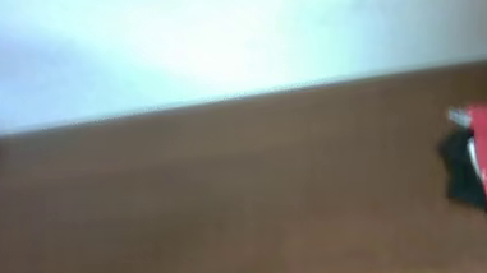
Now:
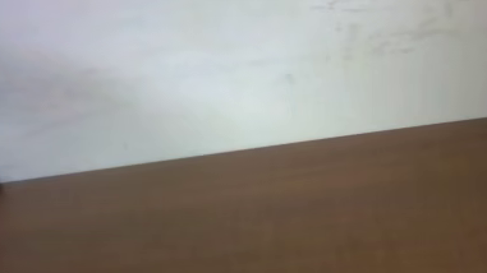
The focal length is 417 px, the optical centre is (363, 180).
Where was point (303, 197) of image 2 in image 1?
[270, 150]
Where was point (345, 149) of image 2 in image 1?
[298, 103]
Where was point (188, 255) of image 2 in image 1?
[194, 202]
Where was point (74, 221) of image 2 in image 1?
[86, 174]
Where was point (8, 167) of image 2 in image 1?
[0, 121]
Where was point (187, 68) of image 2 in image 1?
[157, 37]
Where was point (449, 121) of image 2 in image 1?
[380, 74]
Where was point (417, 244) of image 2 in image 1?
[355, 189]
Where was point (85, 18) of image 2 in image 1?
out of view
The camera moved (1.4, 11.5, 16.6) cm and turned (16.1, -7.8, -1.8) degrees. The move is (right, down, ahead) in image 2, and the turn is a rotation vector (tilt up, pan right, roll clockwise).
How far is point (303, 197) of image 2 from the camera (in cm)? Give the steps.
Same point in image 1: (270, 150)
Lens distortion: small
With the camera's turn undone = (270, 150) rotated by (-16.1, 7.8, 1.8) degrees = (326, 266)
Shift in y = 266 − 197 = 69 px
Pixels from centre = 266 − 180 = 86 px
Depth = (focal length × move down − pixels from centre × move ahead) / shift = (417 × 11.5 − 86 × 16.6) / 69 = (4795.5 − 1427.6) / 69 = 3367.9 / 69 = 48.8 cm
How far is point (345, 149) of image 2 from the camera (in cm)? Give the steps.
Same point in image 1: (298, 103)
Lens distortion: small
With the camera's turn undone = (298, 103) rotated by (-16.1, 7.8, 1.8) degrees = (357, 220)
Shift in y = 220 − 149 = 71 px
Pixels from centre = 220 − 180 = 40 px
Depth = (focal length × move down − pixels from centre × move ahead) / shift = (417 × 11.5 − 40 × 16.6) / 71 = (4795.5 − 664) / 71 = 4131.5 / 71 = 58.2 cm
